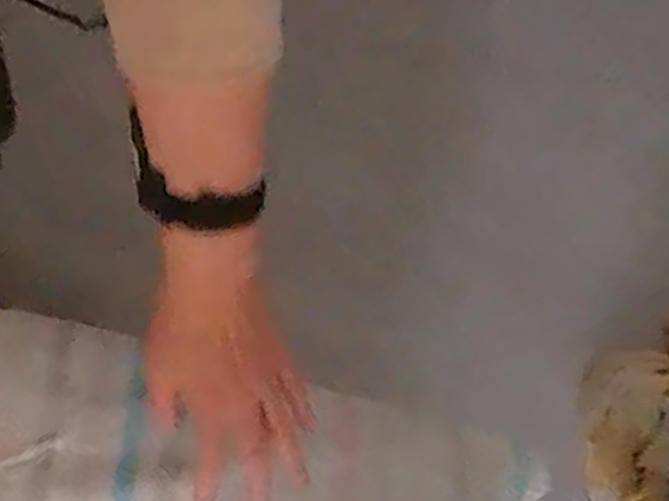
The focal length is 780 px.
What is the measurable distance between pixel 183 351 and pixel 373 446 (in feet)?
0.75

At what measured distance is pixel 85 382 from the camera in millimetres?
607

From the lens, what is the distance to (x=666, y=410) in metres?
1.17

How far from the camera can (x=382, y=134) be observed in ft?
5.09

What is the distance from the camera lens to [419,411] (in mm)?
704

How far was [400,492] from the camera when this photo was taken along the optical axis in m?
0.63

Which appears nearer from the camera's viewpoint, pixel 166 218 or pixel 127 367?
pixel 166 218

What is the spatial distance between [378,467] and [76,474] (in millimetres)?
249

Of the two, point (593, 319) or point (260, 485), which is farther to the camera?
point (593, 319)

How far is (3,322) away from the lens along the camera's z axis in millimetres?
631

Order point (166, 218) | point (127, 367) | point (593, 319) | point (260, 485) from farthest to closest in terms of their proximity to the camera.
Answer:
point (593, 319) > point (127, 367) > point (260, 485) > point (166, 218)

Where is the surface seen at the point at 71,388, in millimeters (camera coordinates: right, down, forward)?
(-216, 113, 606)

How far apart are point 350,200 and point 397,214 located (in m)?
0.11

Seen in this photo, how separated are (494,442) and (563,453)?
597 mm

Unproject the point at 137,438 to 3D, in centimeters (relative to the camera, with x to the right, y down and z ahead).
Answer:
(-15.7, 15.0, 59.3)

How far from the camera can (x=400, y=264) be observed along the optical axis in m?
1.54

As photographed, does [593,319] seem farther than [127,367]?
Yes

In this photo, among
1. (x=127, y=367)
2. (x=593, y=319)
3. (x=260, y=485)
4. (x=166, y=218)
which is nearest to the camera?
(x=166, y=218)

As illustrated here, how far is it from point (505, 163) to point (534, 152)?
0.05 m

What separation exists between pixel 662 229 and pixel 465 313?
33.6 centimetres

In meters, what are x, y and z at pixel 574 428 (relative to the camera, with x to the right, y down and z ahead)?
(0.360, 0.280, 1.252)

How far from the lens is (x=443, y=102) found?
1.52m

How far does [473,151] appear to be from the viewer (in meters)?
1.50
